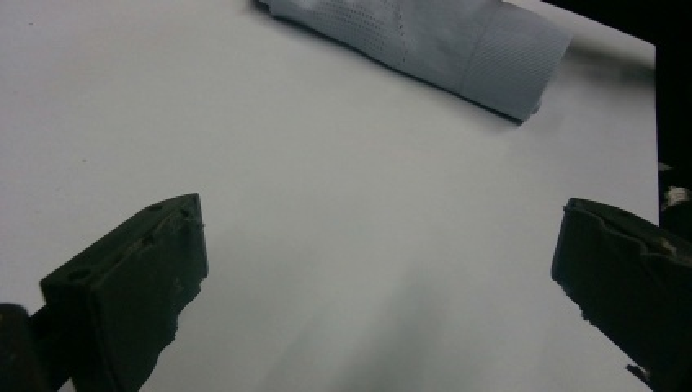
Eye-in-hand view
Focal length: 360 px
**Taking depth into account, what's the distance between the cloth at pixel x=425, y=41 and the point at x=80, y=187? Report lengths in inches. A rough figure will do. Write numbers in words.**
ten inches

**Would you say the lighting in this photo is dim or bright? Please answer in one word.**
Dim

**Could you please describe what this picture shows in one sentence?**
Two dark gripper fingers are spread apart over a white surface, with a folded or rolled piece of grey-blue fabric lying near the top.

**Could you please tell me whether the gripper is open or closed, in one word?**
Open

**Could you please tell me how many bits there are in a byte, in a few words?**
Eight bits

